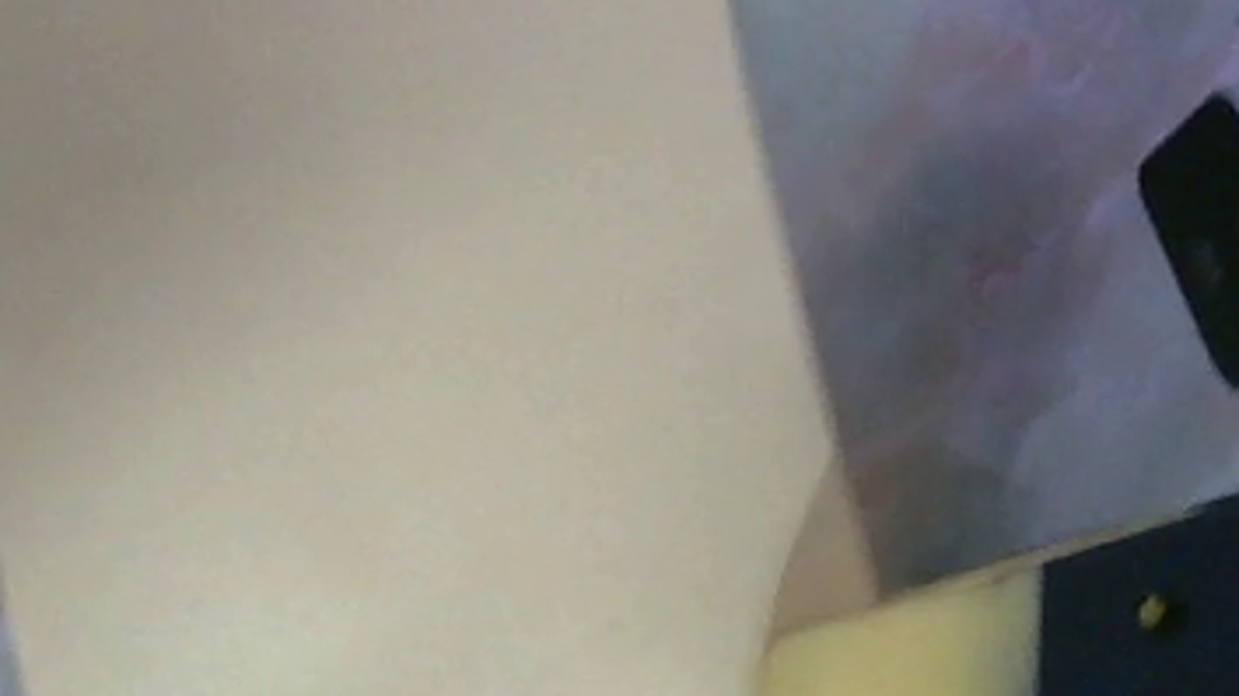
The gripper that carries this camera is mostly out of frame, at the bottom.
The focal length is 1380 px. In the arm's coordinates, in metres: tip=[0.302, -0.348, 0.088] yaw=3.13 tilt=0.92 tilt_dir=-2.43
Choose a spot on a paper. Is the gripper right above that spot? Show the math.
Paper: pixel (334, 334)
Where the gripper would land: (329, 546)
Gap right in the picture ≈ 0.000 m
Gap up in the picture ≈ 0.023 m
Picture right, in the arm's axes = (cos(yaw), sin(yaw)) = (cos(3.13), sin(3.13)) = (-1.000, 0.012)
Picture up, in the arm's axes = (-sin(yaw), cos(yaw)) = (-0.012, -1.000)
Move = gap right * picture right + gap up * picture up = 0.000 * (-1.000, 0.012) + 0.023 * (-0.012, -1.000) = (0.000, -0.023) m
Goal = tip + move = (0.302, -0.348) + (0.000, -0.023) = (0.302, -0.371) m
Length of the move = sqrt(0.000^2 + (-0.023)^2) = 0.023 m
Lined up (within 0.02 m)? 0.023 >= 0.02, so no
